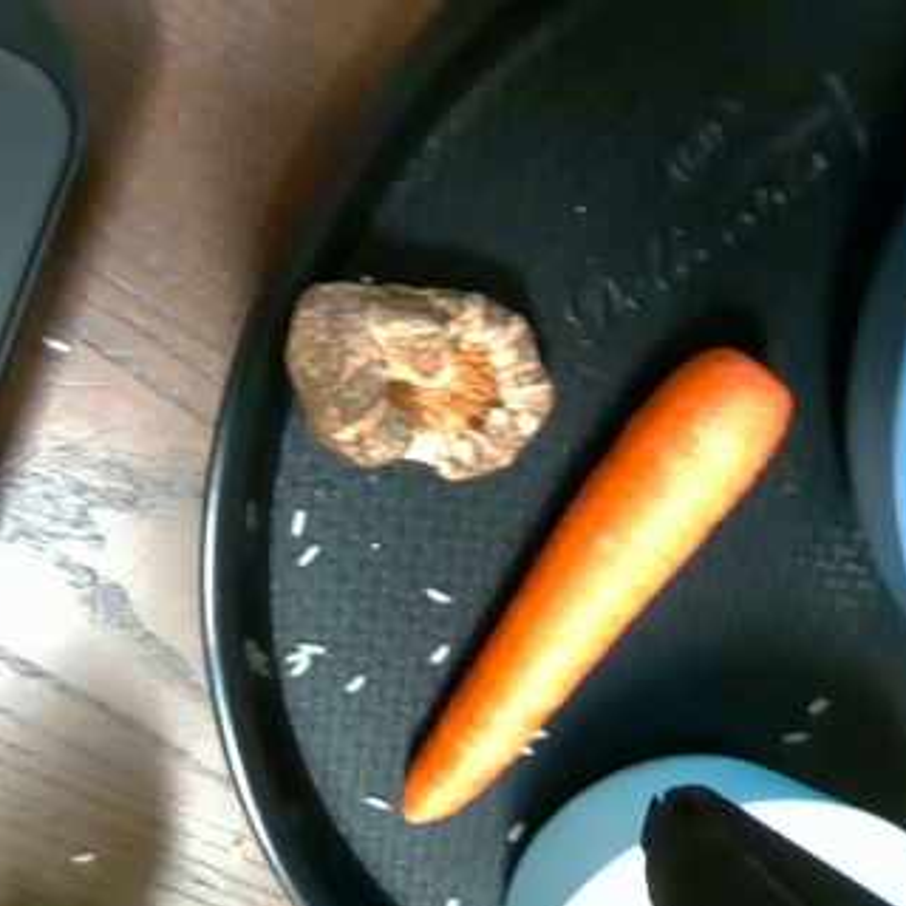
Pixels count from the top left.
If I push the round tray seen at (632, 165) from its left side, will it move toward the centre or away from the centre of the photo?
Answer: Away from the centre.
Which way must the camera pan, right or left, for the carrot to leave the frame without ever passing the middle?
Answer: Left.
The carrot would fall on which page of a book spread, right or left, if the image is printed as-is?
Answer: Right.
